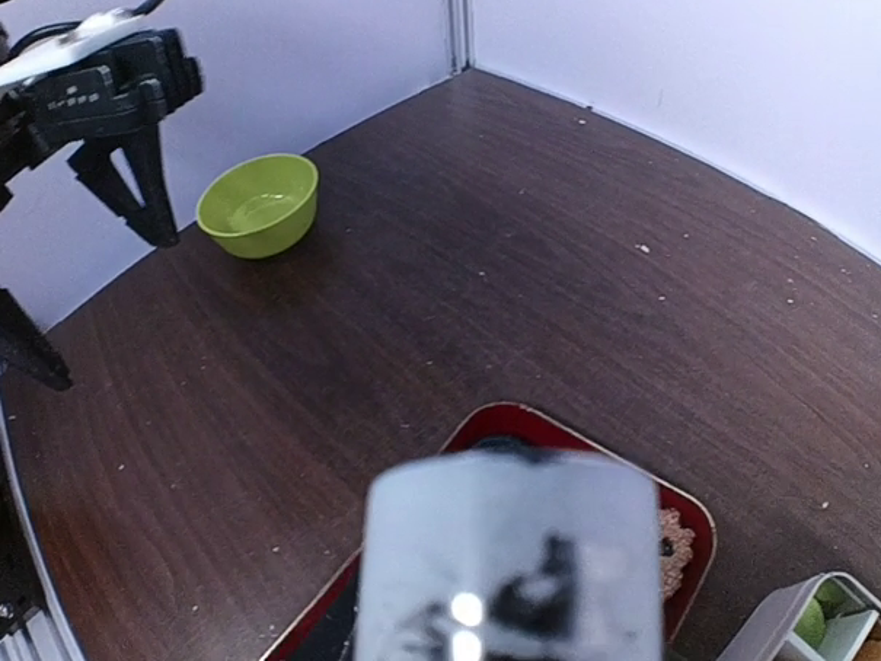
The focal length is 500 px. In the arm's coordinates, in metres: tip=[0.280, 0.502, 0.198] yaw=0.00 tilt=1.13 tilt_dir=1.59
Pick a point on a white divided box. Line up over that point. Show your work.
White divided box: pixel (772, 638)
Where the gripper would land: (492, 630)
Gap right in the image ≈ 0.138 m
Gap up in the image ≈ -0.027 m
Image right, in the arm's axes = (cos(yaw), sin(yaw)) = (cos(0.00), sin(0.00)) = (1.000, 0.000)
Image up, in the arm's axes = (-sin(yaw), cos(yaw)) = (0.000, 1.000)
Move = gap right × image right + gap up × image up = 0.138 × (1.000, 0.000) + (-0.027) × (0.000, 1.000) = (0.138, -0.027) m
New position = tip + move = (0.280, 0.502) + (0.138, -0.027) = (0.418, 0.475) m
Length of the move = √(0.138² + (-0.027)²) = 0.141 m
Lined up already (within 0.02 m)? 0.141 ≥ 0.02, so no
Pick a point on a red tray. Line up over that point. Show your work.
Red tray: pixel (522, 421)
Where the gripper would land: (492, 630)
Gap right in the image ≈ 0.021 m
Gap up in the image ≈ 0.122 m
Image right, in the arm's axes = (cos(yaw), sin(yaw)) = (cos(0.00), sin(0.00)) = (1.000, 0.000)
Image up, in the arm's axes = (-sin(yaw), cos(yaw)) = (0.000, 1.000)
Move = gap right × image right + gap up × image up = 0.021 × (1.000, 0.000) + 0.122 × (0.000, 1.000) = (0.021, 0.122) m
New position = tip + move = (0.280, 0.502) + (0.021, 0.122) = (0.301, 0.624) m
Length of the move = √(0.021² + 0.122²) = 0.124 m
Lined up already (within 0.02 m)? 0.124 ≥ 0.02, so no
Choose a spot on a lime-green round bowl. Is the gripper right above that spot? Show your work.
Lime-green round bowl: pixel (257, 210)
Where the gripper would land: (492, 630)
Gap right in the image ≈ -0.212 m
Gap up in the image ≈ 0.335 m
Image right, in the arm's axes = (cos(yaw), sin(yaw)) = (cos(0.00), sin(0.00)) = (1.000, 0.000)
Image up, in the arm's axes = (-sin(yaw), cos(yaw)) = (0.000, 1.000)
Move = gap right × image right + gap up × image up = -0.212 × (1.000, 0.000) + 0.335 × (0.000, 1.000) = (-0.212, 0.335) m
New position = tip + move = (0.280, 0.502) + (-0.212, 0.335) = (0.068, 0.837) m
Length of the move = √((-0.212)² + 0.335²) = 0.396 m
Lined up (within 0.02 m)? 0.396 ≥ 0.02, so no
